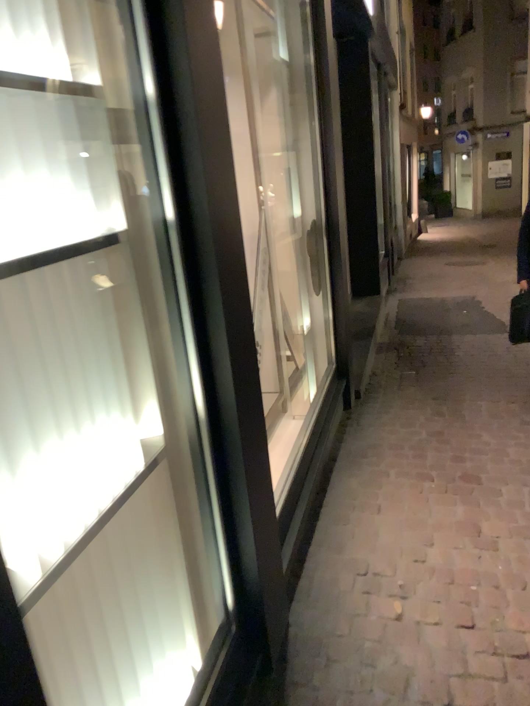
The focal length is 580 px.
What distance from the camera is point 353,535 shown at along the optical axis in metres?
2.35

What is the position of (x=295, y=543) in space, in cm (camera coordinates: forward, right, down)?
(232, 13, 79)

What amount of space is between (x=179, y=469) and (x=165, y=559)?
82 cm

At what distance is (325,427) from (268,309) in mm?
931

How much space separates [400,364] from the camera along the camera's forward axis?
4566 millimetres

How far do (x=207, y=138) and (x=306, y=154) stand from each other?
203 centimetres

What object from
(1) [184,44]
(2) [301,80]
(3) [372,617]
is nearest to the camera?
(1) [184,44]

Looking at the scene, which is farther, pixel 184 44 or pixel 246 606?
pixel 246 606

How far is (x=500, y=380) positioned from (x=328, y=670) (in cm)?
289

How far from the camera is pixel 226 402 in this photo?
1.48m

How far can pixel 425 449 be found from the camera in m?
3.06

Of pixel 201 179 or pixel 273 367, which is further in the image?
pixel 273 367

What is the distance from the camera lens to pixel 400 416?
354cm

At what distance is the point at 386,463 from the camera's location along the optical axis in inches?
116

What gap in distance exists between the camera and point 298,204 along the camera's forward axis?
11.2 ft

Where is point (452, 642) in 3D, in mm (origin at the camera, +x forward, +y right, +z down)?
(1757, 568, 895)

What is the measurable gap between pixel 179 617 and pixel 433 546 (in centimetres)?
98

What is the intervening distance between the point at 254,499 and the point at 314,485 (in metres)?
1.05

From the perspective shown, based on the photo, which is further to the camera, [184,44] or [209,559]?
[209,559]

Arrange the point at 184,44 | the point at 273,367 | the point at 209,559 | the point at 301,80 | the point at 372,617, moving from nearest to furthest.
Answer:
the point at 184,44 → the point at 209,559 → the point at 372,617 → the point at 301,80 → the point at 273,367

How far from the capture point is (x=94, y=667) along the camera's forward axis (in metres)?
1.81

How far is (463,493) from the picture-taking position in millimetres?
2582

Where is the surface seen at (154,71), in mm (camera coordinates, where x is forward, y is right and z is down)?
(1268, -237, -595)
